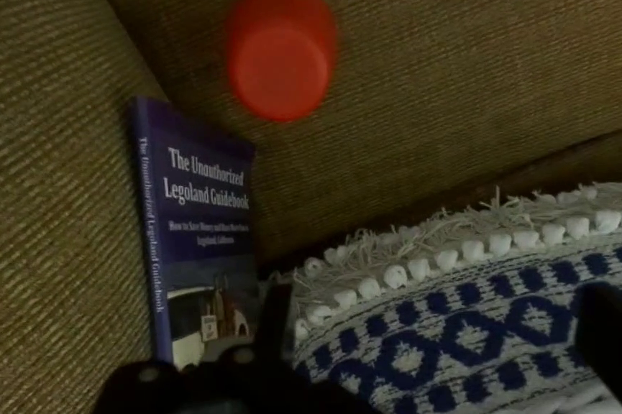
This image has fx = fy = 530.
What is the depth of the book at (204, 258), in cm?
31.5
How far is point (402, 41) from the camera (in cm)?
36.6
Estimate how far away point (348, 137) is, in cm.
40.1
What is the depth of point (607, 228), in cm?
36.7
